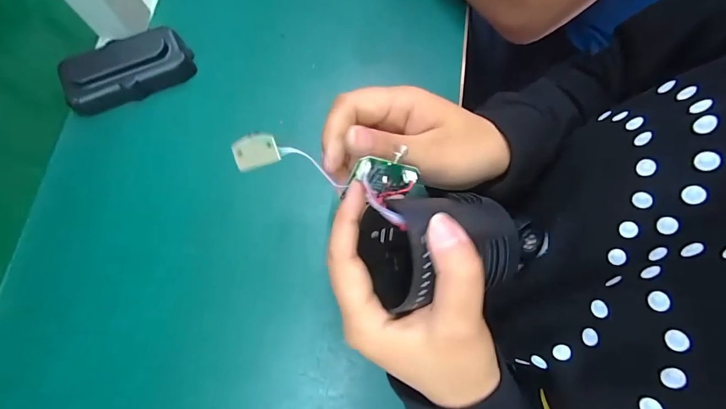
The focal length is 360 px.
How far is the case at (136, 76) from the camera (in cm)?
31.7
